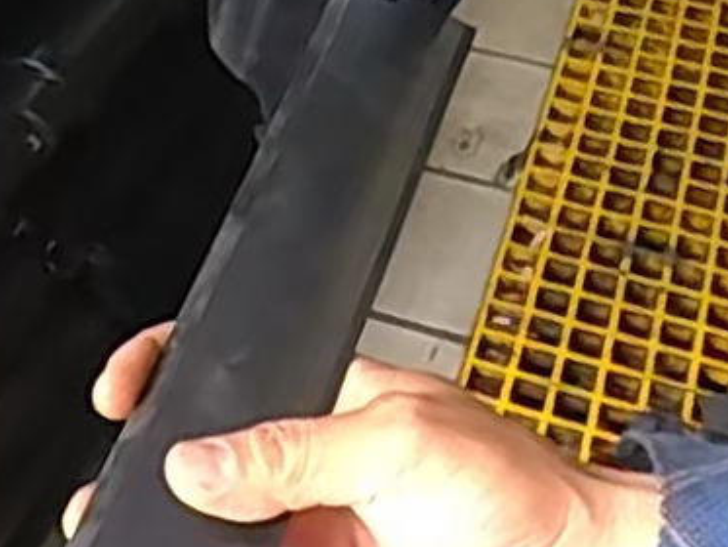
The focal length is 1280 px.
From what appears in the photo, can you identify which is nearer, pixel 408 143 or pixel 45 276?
pixel 408 143

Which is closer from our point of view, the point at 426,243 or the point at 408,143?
the point at 408,143

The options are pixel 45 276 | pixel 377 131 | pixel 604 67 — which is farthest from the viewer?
pixel 604 67

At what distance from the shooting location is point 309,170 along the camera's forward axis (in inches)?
17.04

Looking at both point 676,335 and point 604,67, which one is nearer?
point 676,335

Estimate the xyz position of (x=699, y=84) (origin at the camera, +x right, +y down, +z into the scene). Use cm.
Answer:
(36.9, -21.0, 149.1)

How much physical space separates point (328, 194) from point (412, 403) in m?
0.100

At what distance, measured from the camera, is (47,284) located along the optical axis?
1086 millimetres

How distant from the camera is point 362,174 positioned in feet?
1.445

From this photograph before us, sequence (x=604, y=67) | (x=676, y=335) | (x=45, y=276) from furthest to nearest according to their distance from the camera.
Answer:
(x=604, y=67) → (x=676, y=335) → (x=45, y=276)

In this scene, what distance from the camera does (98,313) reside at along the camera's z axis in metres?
1.101

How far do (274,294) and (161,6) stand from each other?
0.816 meters

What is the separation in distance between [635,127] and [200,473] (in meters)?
1.150

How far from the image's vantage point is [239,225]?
41.9 cm

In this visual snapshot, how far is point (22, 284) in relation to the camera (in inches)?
42.22

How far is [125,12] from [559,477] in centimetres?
87.4

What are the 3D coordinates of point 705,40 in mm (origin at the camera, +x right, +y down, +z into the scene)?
(387, -268, 1537)

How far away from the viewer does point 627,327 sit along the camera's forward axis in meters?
1.232

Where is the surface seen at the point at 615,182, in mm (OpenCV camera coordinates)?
(255, -94, 1368)

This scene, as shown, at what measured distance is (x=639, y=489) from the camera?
0.370 metres

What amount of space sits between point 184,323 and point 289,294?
34 mm

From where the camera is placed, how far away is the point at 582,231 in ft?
4.319

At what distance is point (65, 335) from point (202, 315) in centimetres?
71.4
